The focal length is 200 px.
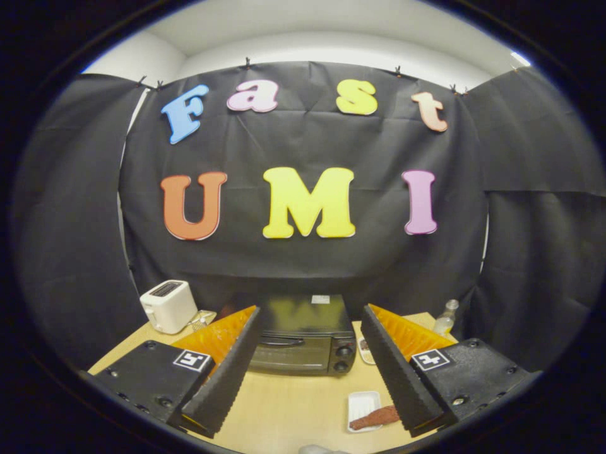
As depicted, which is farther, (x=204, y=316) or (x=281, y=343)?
(x=204, y=316)

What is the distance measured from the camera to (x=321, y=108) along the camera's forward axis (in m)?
0.745

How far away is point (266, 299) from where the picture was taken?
1.857 feet

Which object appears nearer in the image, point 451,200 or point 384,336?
point 384,336

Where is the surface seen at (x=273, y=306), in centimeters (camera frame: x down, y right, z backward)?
(25.0, -8.3, -51.4)

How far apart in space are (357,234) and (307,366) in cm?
56.7

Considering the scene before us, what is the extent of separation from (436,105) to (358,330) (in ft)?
4.219

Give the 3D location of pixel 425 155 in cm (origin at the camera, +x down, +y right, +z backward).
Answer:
(-37.7, 54.9, -74.2)

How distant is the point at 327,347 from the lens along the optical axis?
358mm

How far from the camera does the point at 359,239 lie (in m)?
0.769

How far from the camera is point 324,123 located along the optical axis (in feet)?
2.464

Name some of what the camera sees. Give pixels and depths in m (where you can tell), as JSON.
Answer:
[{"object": "white toaster", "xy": [168, 306], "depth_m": 0.509}, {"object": "closed toaster oven", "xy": [302, 343], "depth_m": 0.353}, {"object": "white tray", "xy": [363, 403]}]

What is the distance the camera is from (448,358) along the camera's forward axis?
0.170 ft

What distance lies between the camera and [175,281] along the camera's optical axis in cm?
66.6

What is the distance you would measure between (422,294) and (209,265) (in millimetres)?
946

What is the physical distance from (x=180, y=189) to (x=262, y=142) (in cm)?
41.5

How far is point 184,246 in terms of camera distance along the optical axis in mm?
752

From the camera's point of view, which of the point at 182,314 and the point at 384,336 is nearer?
the point at 384,336
